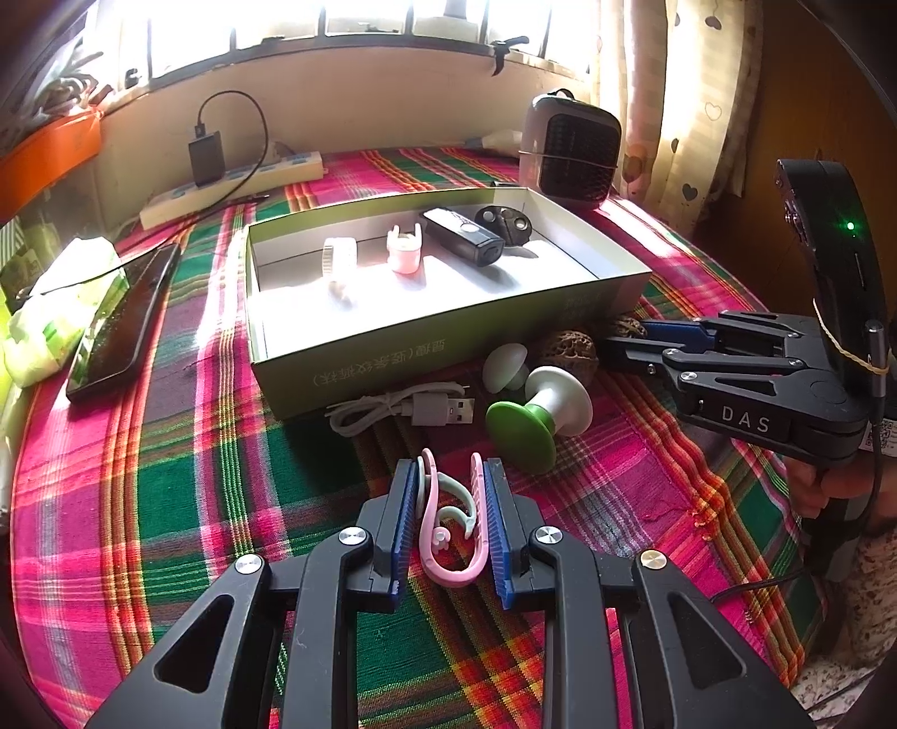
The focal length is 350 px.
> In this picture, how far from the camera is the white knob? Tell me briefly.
The white knob sits about 147 mm away.
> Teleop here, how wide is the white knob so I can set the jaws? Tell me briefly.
Something like 18 mm.
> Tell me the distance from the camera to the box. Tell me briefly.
The camera is 154 mm from the box.
